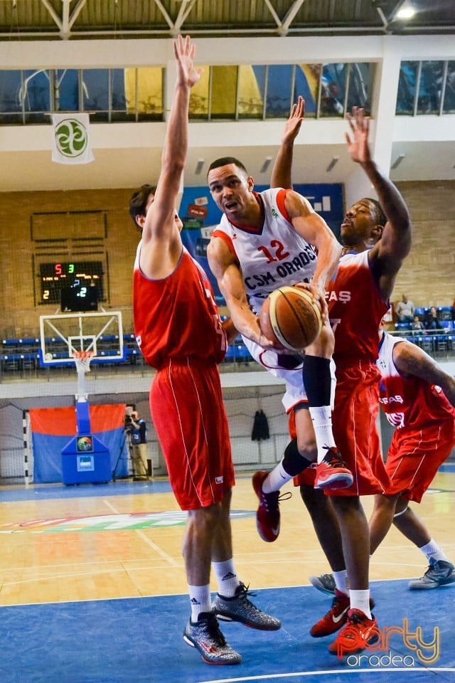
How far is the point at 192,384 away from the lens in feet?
14.0

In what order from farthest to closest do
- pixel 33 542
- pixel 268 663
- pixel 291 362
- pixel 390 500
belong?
1. pixel 33 542
2. pixel 390 500
3. pixel 291 362
4. pixel 268 663

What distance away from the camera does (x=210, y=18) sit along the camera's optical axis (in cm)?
2342

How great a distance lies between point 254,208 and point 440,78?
21.9 m

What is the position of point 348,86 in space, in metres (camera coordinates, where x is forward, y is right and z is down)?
(24.03, 3.72, -7.83)

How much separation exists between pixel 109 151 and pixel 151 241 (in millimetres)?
20585

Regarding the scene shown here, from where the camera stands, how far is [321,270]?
4.11 metres

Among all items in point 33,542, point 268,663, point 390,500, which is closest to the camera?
point 268,663

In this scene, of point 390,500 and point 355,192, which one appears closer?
point 390,500

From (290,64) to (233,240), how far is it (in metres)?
20.7

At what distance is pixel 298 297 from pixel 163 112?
2111 centimetres

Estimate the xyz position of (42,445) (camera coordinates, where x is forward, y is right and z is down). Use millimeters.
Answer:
(23578, -5580, 3116)

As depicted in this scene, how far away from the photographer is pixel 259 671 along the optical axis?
3.59 metres

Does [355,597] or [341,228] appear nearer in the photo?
[355,597]

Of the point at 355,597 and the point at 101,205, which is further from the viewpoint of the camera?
the point at 101,205

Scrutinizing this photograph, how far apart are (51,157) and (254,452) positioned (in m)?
11.2

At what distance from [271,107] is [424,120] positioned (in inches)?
188

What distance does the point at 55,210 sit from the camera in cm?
2639

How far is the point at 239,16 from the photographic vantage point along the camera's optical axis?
76.6ft

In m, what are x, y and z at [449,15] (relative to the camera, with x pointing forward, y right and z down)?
(23.36, 6.63, -9.73)

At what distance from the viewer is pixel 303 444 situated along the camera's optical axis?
14.0 feet

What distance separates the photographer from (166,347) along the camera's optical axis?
14.2 ft

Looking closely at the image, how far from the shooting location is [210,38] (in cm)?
2292
